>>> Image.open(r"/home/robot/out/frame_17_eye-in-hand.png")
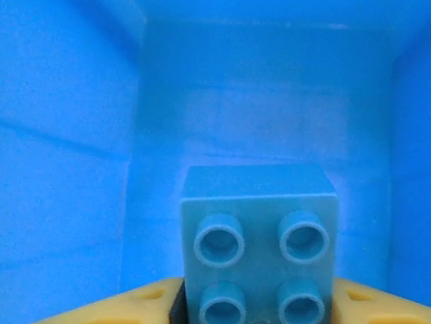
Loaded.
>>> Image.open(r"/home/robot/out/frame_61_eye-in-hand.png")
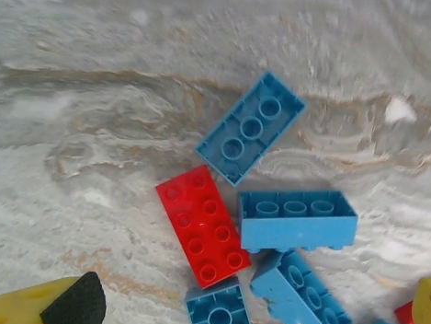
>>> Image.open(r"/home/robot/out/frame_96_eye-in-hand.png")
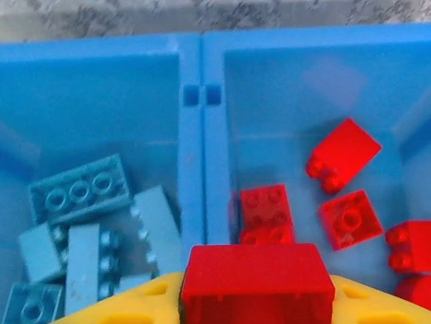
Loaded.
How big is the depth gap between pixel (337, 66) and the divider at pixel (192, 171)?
Roughly 3.2 centimetres
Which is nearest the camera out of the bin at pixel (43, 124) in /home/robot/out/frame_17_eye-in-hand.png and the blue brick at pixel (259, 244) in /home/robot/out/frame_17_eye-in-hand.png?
The blue brick
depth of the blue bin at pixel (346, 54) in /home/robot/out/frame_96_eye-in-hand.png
Roughly 18.3 centimetres
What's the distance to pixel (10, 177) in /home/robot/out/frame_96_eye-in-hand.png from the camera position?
Roughly 25.5 centimetres
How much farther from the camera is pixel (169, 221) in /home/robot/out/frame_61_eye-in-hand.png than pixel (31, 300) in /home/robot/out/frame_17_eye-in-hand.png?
10.9 centimetres
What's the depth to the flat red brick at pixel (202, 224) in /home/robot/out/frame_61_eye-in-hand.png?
Roughly 20.4 centimetres
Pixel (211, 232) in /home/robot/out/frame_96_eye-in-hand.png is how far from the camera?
Roughly 15.0 centimetres
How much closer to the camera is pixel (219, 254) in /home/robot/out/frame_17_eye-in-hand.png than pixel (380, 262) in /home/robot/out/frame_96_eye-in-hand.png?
16.7 centimetres
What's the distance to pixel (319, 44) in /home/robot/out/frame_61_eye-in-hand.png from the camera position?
Roughly 23.3 centimetres
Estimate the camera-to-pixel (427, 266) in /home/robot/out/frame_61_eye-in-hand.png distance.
Roughly 22.2 centimetres
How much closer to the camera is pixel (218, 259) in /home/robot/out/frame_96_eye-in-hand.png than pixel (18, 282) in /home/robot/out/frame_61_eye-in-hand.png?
14.2 centimetres
